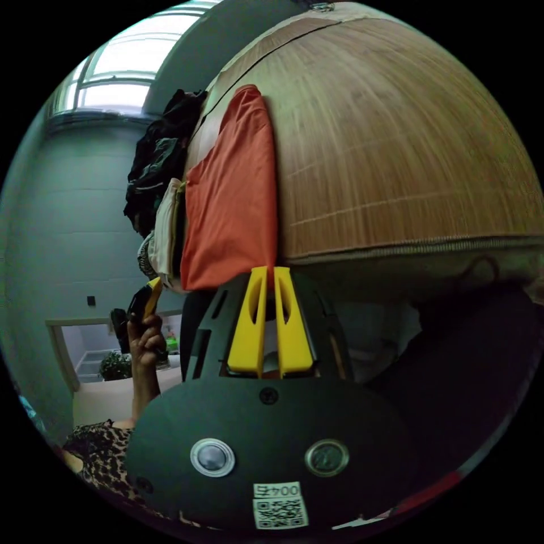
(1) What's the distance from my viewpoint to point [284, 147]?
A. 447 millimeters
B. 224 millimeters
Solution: B
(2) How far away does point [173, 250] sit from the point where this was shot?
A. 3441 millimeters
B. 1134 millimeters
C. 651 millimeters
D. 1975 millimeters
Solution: C
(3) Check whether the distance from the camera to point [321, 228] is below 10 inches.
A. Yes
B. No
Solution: A
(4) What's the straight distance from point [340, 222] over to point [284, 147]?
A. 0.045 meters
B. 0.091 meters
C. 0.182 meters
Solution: C
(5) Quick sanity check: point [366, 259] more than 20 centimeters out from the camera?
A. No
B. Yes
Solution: A
